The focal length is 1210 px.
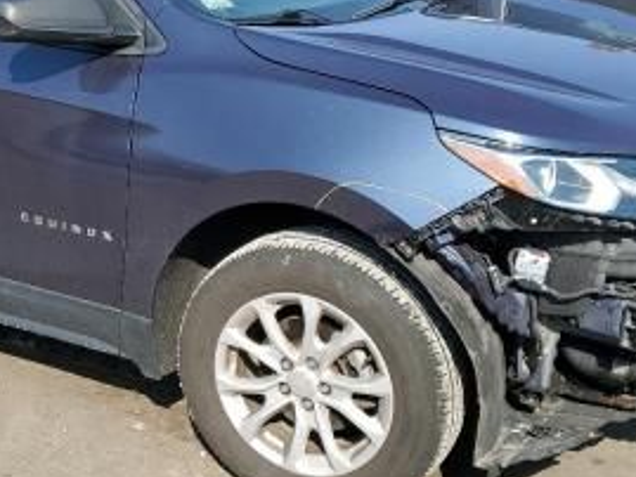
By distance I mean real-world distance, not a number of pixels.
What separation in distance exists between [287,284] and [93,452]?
94 cm

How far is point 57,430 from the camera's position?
12.6 feet

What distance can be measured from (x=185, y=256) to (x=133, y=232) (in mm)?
167

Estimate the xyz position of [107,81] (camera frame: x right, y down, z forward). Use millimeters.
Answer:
(-602, -452, 3421)

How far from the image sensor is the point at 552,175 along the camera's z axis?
3094 millimetres

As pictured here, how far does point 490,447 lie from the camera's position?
3255 millimetres

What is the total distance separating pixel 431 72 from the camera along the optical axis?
10.7 ft

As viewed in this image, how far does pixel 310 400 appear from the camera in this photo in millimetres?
3366

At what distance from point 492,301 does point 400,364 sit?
0.28m

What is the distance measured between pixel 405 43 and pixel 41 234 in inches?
48.0

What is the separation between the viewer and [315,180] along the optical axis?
10.4ft

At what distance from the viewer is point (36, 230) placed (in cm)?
361

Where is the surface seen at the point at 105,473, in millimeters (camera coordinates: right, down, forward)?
(-637, 707, 3610)

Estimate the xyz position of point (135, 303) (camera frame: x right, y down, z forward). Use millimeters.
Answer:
(-532, 191, 3518)

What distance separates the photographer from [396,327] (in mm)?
3165

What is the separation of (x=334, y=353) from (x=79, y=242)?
847 mm

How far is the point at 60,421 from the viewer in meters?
3.90

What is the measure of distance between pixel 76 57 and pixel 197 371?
3.22ft
